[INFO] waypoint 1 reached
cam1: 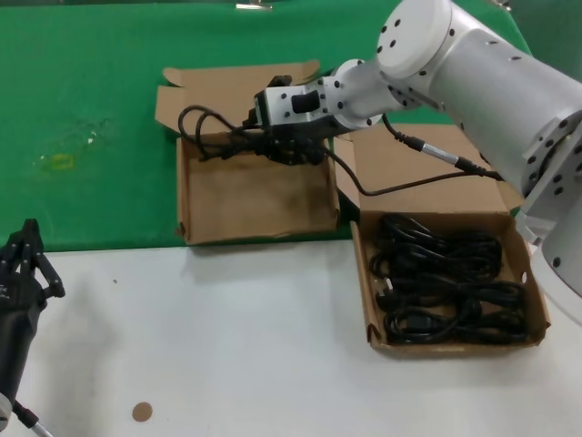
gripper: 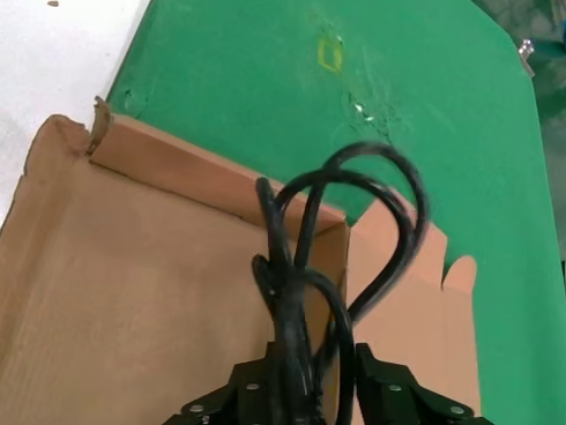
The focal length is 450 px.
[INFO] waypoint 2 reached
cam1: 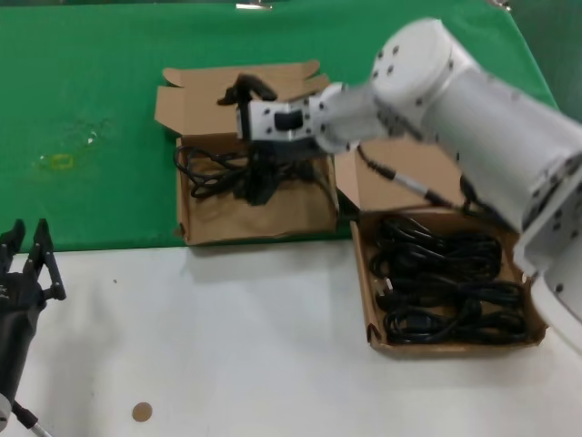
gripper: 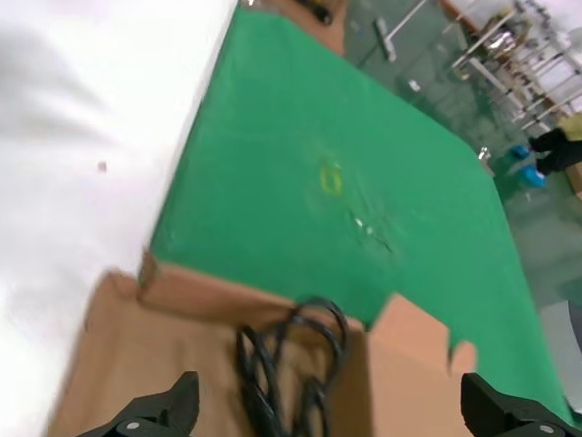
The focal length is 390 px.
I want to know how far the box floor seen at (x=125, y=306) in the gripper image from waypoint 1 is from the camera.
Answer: 27.6cm
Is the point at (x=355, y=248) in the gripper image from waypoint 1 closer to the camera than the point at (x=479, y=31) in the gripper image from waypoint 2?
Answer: yes
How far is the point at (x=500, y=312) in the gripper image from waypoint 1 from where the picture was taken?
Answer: 50.3cm
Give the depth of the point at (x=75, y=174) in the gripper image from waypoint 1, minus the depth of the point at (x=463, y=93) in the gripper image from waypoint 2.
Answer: -324.6cm
